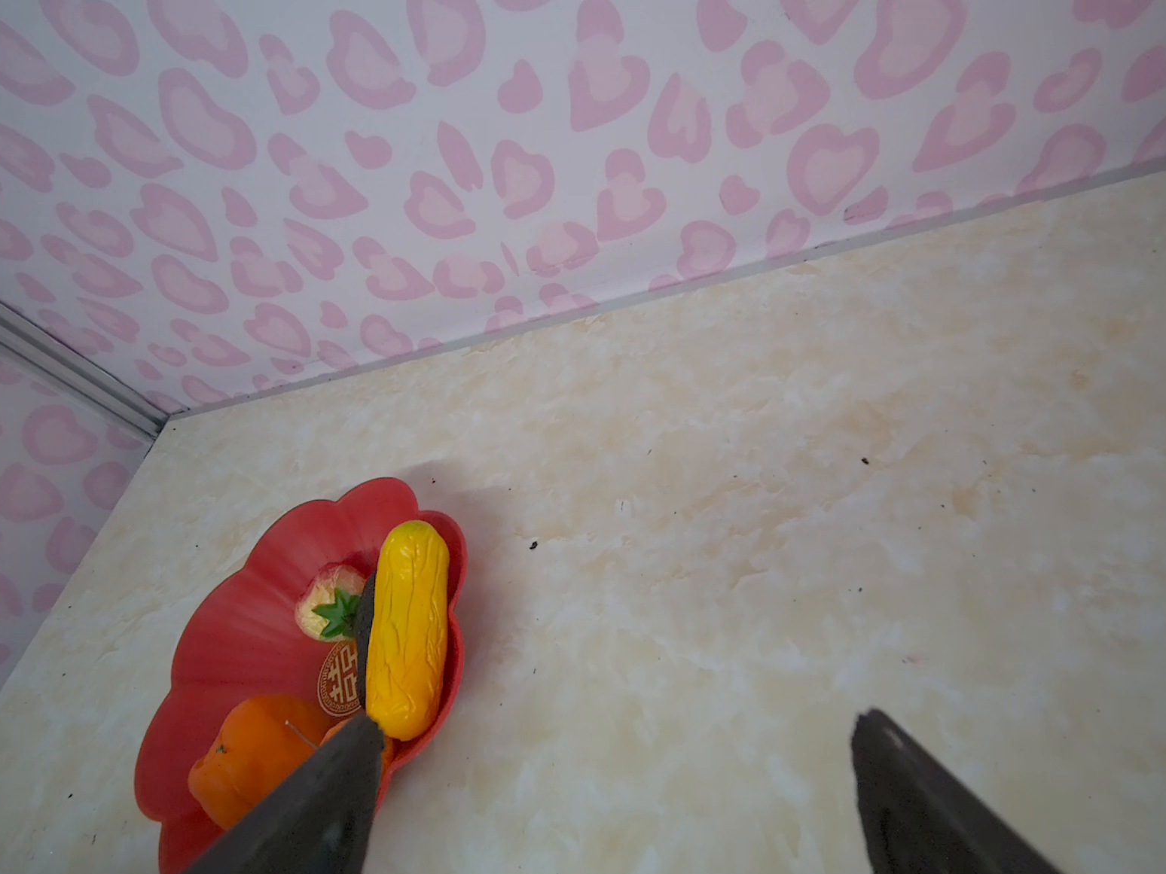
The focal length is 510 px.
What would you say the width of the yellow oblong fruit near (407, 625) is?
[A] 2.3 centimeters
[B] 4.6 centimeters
[B]
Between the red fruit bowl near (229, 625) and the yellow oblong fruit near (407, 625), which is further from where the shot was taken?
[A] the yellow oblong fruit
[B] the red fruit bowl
[B]
